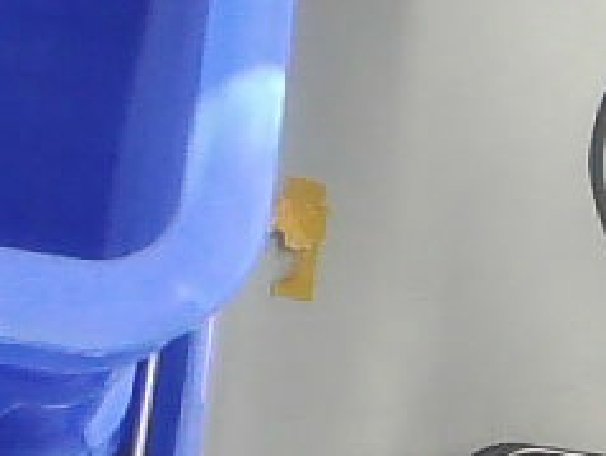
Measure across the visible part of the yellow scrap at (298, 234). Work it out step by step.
Actual size: about 12.2 cm
Edges: (287, 296), (310, 178)
Apparent size = sqrt((310 - 287)^2 + (296 - 178)^2) = 120 px
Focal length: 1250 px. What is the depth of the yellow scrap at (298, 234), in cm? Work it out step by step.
Depth = focal length * actual size / apparent size = 1250 * 12.2 / 120 = 127.1 cm
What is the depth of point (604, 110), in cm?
49.1
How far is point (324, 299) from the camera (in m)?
1.18
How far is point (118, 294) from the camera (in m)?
0.19
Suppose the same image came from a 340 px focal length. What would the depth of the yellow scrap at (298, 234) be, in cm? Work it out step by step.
Depth = focal length * actual size / apparent size = 340 * 12.2 / 120 = 34.6 cm
